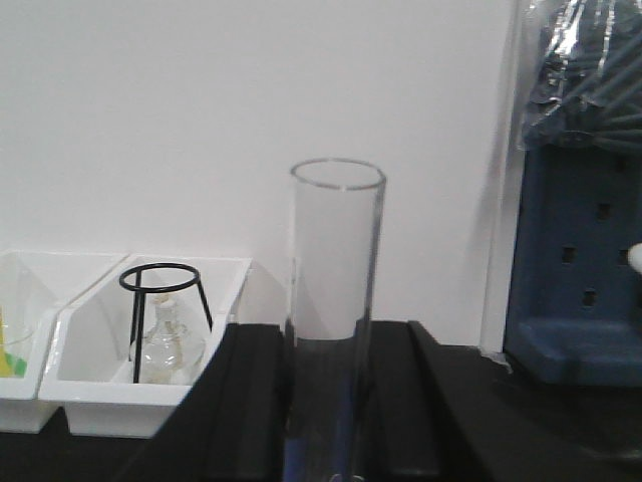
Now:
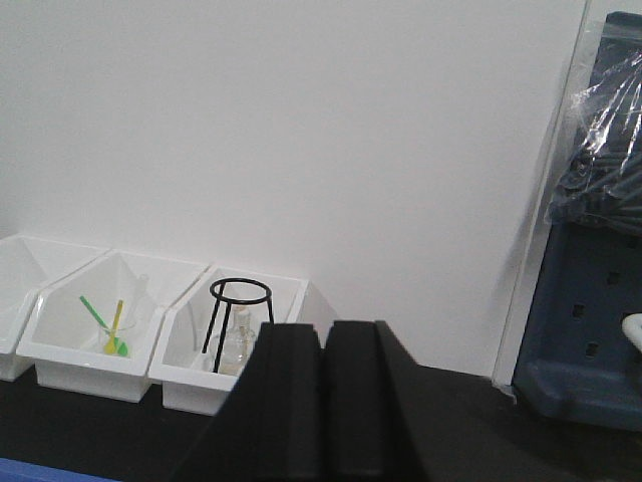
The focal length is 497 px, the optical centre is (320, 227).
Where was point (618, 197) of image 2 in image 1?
[601, 105]
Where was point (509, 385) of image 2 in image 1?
[500, 352]
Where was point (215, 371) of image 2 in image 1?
[136, 380]
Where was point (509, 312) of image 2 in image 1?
[489, 267]
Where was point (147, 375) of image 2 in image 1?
[38, 396]
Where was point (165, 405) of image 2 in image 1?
[73, 432]
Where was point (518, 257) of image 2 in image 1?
[491, 201]
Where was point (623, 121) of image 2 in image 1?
[592, 15]
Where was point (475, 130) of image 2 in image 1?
[424, 54]
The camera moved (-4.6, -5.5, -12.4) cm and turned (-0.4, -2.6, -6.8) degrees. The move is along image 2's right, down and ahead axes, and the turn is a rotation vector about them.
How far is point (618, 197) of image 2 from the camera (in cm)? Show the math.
Match in image 1: (601, 105)
Lens distortion: small
Without the rotation = (601, 105) rotated by (0.4, 2.6, 6.8) degrees = (645, 134)
Shift in y = 134 - 197 = -63 px
Pixels from centre = 134 - 227 = -93 px
Depth = (focal length × move down - pixels from centre × move ahead) / shift = (497 × (-5.5) - (-93) × (-12.4)) / (-63) = (-2733.5 - 1153.2) / (-63) = -3886.7 / (-63) = 61.7 cm
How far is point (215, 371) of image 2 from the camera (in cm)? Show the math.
Match in image 1: (136, 380)
Lens distortion: small
Without the rotation = (136, 380) rotated by (0.4, 2.6, 6.8) degrees = (145, 353)
Shift in x = 145 - 215 = -70 px
Pixels from centre = 145 - 320 = -175 px
Depth = (focal length × move right - pixels from centre × move ahead) / shift = (497 × (-4.6) - (-175) × (-12.4)) / (-70) = (-2286.2 - 2170) / (-70) = -4456.2 / (-70) = 63.7 cm
